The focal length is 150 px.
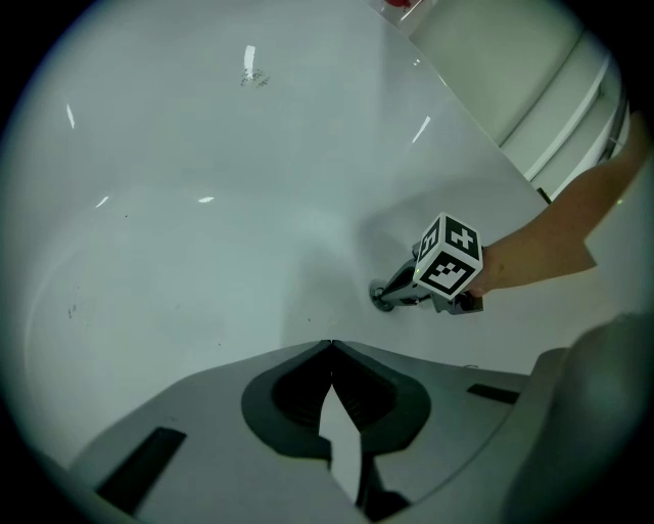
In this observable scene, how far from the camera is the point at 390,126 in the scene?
0.234 metres

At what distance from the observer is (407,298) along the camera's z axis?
0.245 metres

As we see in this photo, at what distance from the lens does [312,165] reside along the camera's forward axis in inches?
10.61

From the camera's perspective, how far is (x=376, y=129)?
234 mm

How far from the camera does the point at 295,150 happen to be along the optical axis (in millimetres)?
238

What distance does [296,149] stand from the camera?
23.7 cm

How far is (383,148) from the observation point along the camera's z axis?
265 millimetres
